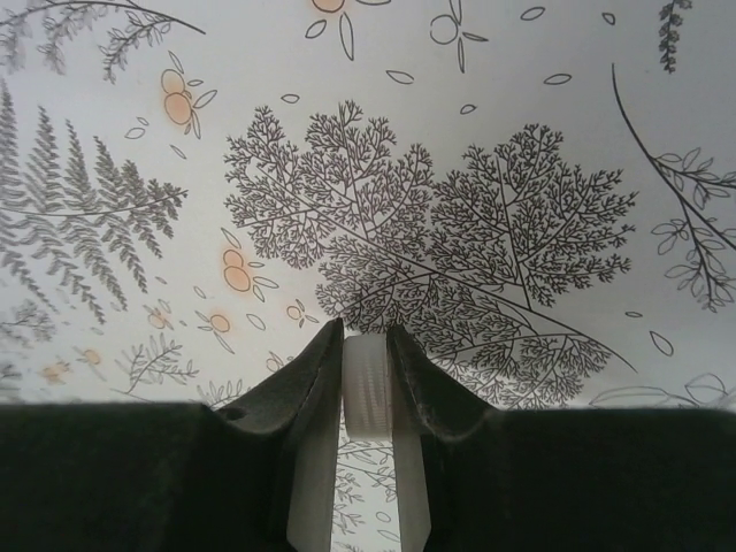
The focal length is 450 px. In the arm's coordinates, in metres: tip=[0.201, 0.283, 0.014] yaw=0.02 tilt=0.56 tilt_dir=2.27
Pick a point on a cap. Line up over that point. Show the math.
Cap: pixel (368, 384)
Going straight down, the gripper lands at: (364, 332)
Error right in the image ≈ 0.007 m
Error up in the image ≈ -0.008 m
Image right, in the arm's axes = (cos(yaw), sin(yaw)) = (cos(0.02), sin(0.02)) = (1.000, 0.020)
Image up, in the arm's axes = (-sin(yaw), cos(yaw)) = (-0.020, 1.000)
Move = error right × image right + error up × image up = 0.007 × (1.000, 0.020) + (-0.008) × (-0.020, 1.000) = (0.007, -0.008) m
Goal = tip + move = (0.201, 0.283) + (0.007, -0.008) = (0.208, 0.275) m
Distance to move = √(0.007² + (-0.008)²) = 0.011 m
Lined up already (within 0.02 m)? 0.011 < 0.02, so yes
